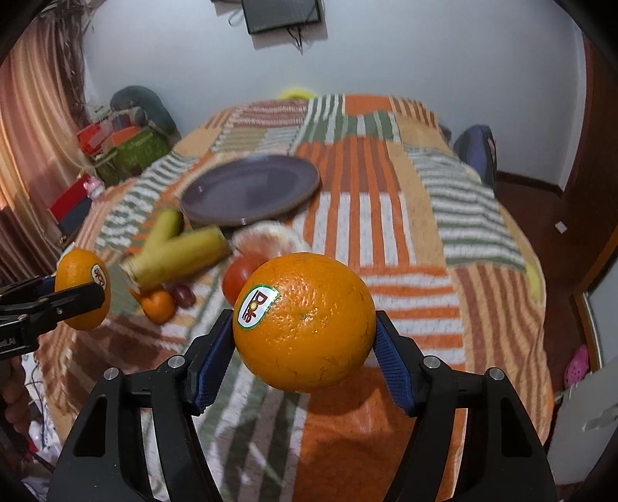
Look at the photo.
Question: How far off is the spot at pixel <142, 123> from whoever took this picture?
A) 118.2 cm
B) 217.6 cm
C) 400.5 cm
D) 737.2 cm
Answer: A) 118.2 cm

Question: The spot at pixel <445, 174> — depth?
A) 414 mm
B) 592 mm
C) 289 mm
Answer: C) 289 mm

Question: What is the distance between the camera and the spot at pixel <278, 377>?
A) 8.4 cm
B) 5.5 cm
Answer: A) 8.4 cm

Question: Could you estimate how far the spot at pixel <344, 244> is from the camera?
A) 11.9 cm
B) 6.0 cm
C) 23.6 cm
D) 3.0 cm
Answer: C) 23.6 cm

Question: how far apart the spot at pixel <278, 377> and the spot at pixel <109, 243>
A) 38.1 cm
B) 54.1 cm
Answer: A) 38.1 cm

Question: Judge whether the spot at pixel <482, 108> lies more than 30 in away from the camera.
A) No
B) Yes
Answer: B) Yes

